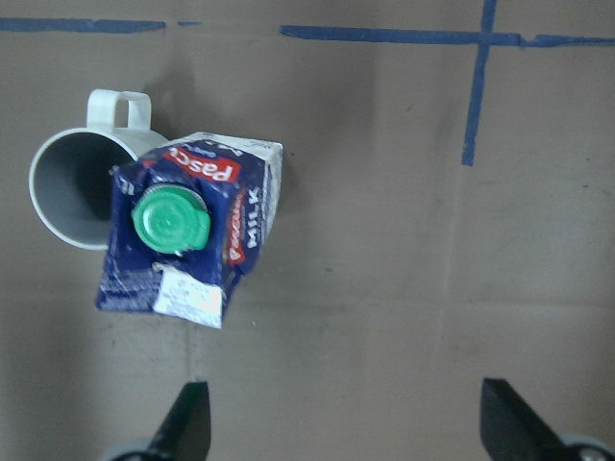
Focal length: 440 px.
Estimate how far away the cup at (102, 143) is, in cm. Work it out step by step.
Physical span ≈ 11.9 cm
Opposite edges: (52, 232), (132, 91)
Span in the image = √((132 − 52)² + (232 − 91)²) = 162 px
Depth = focal length × physical span ÷ span in the image = 440 × 11.9 ÷ 162 = 32.3 cm
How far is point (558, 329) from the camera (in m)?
0.44
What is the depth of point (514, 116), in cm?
38.2
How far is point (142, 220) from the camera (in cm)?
21.1
